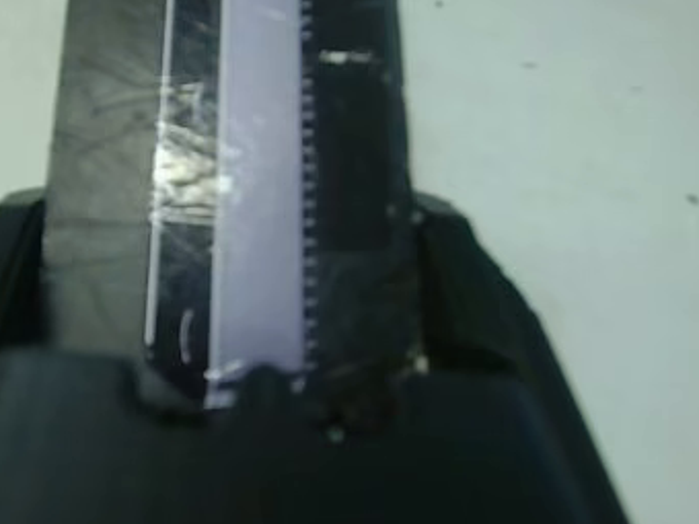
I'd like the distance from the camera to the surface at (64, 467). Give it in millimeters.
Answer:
Roughly 45 mm from the viewpoint.
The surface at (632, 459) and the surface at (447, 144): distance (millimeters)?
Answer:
approx 84 mm
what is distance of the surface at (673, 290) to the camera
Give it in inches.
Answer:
7.0 in or so.
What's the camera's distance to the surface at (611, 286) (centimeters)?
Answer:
Depth: 17.1 cm.
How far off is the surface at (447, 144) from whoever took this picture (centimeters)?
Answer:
Estimated at 16.9 cm.
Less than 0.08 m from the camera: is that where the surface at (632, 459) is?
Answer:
No.
